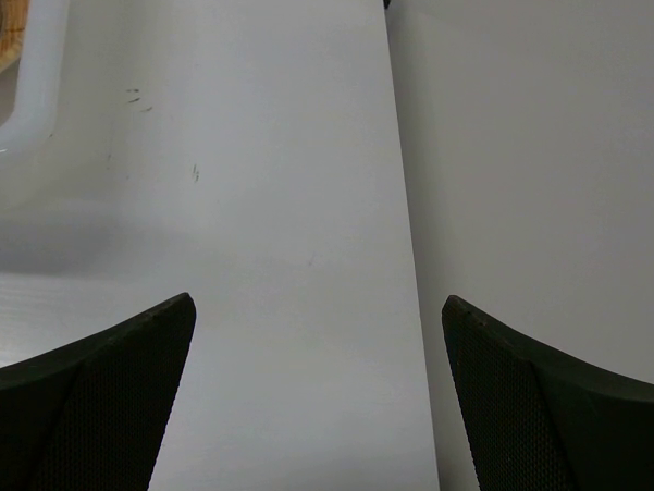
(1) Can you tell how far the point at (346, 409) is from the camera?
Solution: About 36.7cm.
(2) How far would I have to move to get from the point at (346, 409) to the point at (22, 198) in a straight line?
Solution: About 30.8cm.
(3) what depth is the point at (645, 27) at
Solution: About 28.4cm.
